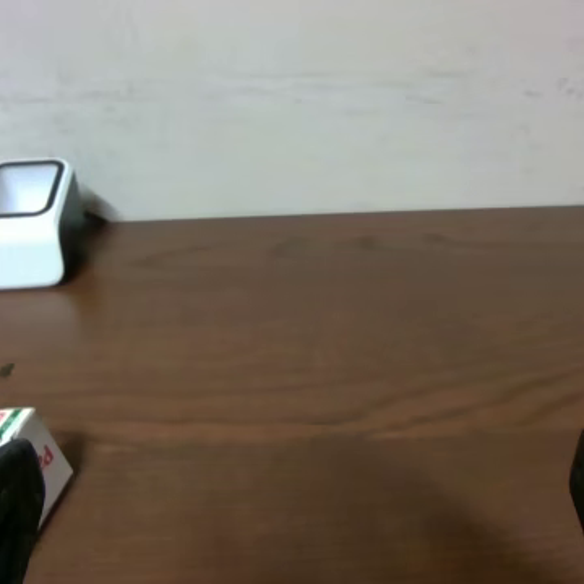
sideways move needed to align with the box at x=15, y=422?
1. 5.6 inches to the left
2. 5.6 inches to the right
1
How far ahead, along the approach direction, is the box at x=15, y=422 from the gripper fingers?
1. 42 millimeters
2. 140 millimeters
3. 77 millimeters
2
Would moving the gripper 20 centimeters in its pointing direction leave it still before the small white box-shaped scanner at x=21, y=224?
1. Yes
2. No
1
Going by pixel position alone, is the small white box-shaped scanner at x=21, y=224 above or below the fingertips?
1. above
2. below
1
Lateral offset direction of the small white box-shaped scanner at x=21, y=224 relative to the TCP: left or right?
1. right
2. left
2
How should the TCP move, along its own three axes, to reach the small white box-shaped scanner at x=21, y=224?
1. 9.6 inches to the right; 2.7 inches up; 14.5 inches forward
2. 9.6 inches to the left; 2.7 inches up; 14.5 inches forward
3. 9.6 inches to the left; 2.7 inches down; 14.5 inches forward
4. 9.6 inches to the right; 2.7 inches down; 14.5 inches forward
3
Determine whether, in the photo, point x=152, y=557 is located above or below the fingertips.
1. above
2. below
2
